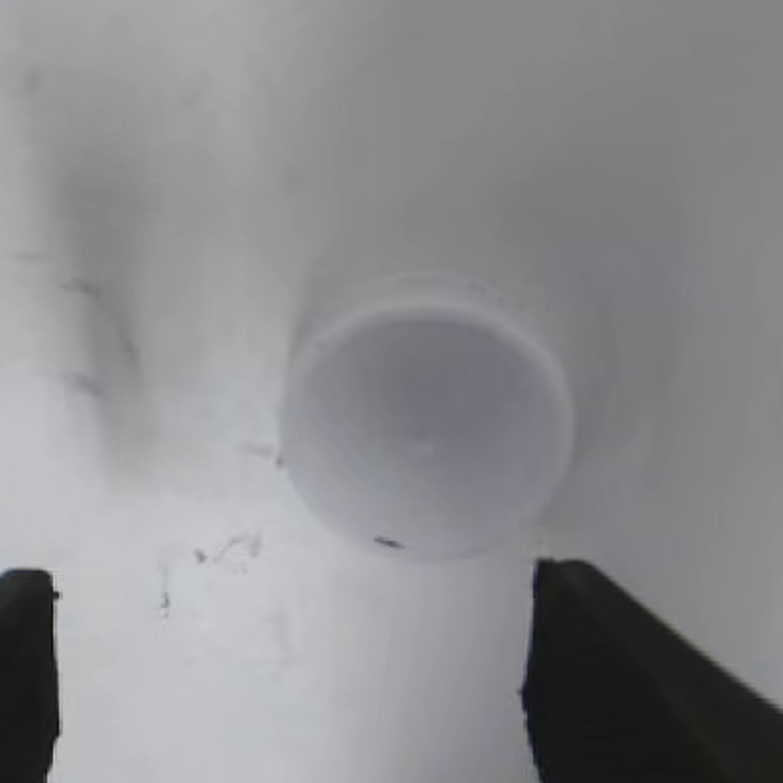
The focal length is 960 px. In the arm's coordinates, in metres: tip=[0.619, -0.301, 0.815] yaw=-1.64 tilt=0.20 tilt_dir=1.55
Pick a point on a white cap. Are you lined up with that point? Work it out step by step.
White cap: pixel (427, 423)
Going straight down, the gripper lands at: (326, 532)
Error right in the image ≈ 0.014 m
Error up in the image ≈ 0.021 m
Image right, in the arm's axes = (cos(yaw), sin(yaw)) = (cos(-1.64), sin(-1.64)) = (-0.069, -0.998)
Image up, in the arm's axes = (-sin(yaw), cos(yaw)) = (0.998, -0.069)
Move = error right × image right + error up × image up = 0.014 × (-0.069, -0.998) + 0.021 × (0.998, -0.069) = (0.020, -0.015) m
New position = tip + move = (0.619, -0.301) + (0.020, -0.015) = (0.639, -0.316) m
Distance to move = √(0.020² + (-0.015)²) = 0.025 m
Lined up (within 0.02 m)? 0.025 ≥ 0.02, so no
